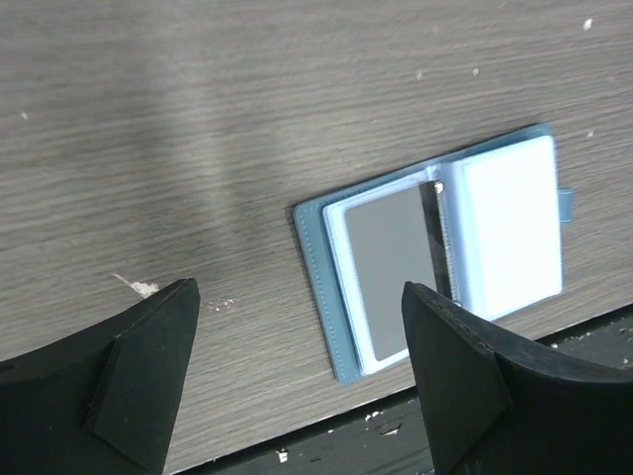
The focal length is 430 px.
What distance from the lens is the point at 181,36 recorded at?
17.2 centimetres

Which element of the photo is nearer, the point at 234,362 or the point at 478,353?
the point at 478,353

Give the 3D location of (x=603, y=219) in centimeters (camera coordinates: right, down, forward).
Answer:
(18.9, -1.2, 28.4)

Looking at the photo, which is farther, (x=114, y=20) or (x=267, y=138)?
(x=267, y=138)

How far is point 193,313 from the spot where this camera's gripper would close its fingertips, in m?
0.04

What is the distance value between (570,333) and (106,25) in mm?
326

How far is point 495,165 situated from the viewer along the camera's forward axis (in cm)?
22.3

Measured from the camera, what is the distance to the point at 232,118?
7.34 inches

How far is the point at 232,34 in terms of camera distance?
0.18m

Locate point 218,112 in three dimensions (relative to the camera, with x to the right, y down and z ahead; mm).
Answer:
(-43, -54, 184)

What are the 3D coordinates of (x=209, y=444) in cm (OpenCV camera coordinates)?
(-5.5, 10.6, 21.5)

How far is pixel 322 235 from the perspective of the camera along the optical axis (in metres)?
0.21

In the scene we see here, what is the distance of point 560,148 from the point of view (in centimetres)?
25.8

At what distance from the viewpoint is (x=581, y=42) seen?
24.6cm

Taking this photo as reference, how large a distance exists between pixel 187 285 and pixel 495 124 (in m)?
0.19

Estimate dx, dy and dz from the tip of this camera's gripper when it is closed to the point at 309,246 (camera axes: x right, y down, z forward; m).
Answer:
(0.003, -0.014, 0.058)

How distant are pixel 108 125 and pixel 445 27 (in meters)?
0.17

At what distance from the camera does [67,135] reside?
16.5 centimetres

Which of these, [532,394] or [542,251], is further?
[542,251]

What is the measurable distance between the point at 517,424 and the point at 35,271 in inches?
7.07

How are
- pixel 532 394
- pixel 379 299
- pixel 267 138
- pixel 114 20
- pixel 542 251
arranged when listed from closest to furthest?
pixel 532 394 → pixel 114 20 → pixel 267 138 → pixel 379 299 → pixel 542 251

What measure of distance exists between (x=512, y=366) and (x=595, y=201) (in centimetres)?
25.4

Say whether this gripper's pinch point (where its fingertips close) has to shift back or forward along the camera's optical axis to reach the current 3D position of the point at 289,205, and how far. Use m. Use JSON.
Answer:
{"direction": "forward", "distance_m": 0.055}

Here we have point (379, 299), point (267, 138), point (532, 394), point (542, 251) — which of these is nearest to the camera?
point (532, 394)

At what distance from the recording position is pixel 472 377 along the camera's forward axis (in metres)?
0.09

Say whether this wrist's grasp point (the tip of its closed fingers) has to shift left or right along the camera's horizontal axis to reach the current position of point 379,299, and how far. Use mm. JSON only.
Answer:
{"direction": "right", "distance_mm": 39}

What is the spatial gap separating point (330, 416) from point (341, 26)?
0.20 meters
